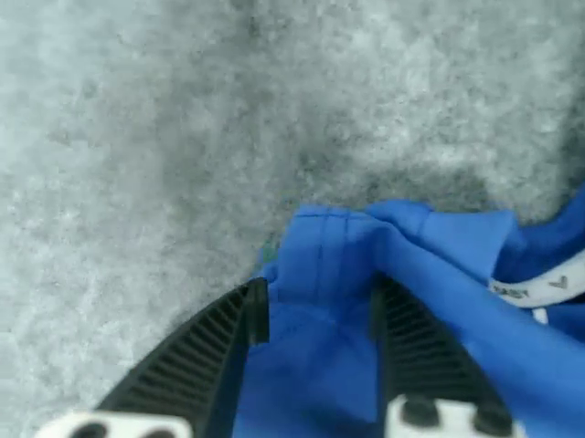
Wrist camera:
### Measure how far the spot at pixel x=345, y=200 and the spot at pixel x=494, y=26 are from each other. (Unit: m) Leave out the unit.
0.070

### the spot at pixel x=345, y=200 or the spot at pixel x=420, y=381 nearer to camera
spot at pixel x=420, y=381

### From the camera's point of view, is the spot at pixel x=94, y=166 more than 0.1 m away?
Yes.

### Say the depth of the spot at pixel x=541, y=96. (Unit: m) Leave out the unit.
0.128

### Please verify whether the lens is less than 0.2 m from the spot at pixel x=483, y=78.
Yes.

### How far is the spot at pixel x=494, y=26 from where the picture was taken? (Unit: m) Leave out the unit.
0.127

### How far away does the spot at pixel x=201, y=46 sit from the point where this was shot? (Unit: m) Leave out the unit.
0.138

